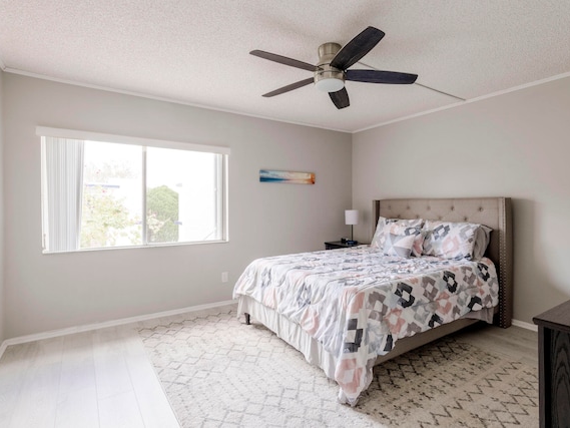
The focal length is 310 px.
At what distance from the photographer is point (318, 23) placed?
2.00 metres

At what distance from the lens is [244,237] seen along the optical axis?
4038mm

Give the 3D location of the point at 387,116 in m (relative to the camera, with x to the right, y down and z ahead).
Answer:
(1.38, -1.30, 4.13)

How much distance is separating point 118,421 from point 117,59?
2.59 meters

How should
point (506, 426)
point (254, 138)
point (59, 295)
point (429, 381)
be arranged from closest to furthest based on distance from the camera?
point (506, 426), point (429, 381), point (59, 295), point (254, 138)

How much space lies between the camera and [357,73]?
208 centimetres

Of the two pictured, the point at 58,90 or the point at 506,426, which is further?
the point at 58,90

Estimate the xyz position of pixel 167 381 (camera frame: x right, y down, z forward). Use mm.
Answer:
(-823, 1180, 2223)

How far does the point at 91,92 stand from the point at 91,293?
1.99 m

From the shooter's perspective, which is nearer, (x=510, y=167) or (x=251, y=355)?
(x=251, y=355)

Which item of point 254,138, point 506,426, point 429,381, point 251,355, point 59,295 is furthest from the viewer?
point 254,138

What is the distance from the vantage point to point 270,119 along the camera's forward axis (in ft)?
13.8

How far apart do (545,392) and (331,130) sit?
4282 millimetres

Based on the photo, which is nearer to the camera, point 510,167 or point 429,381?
point 429,381

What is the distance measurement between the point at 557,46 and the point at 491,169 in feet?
4.28

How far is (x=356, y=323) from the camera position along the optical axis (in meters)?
1.93

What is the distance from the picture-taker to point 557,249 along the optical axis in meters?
2.83

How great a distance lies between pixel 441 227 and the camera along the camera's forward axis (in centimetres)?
336

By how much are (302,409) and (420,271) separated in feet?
4.68

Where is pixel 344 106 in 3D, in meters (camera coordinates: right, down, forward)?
(0.50, -0.90, 2.60)

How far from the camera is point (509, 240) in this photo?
9.97 feet

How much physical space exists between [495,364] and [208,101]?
3689 mm

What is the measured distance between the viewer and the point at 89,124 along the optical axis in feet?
10.3
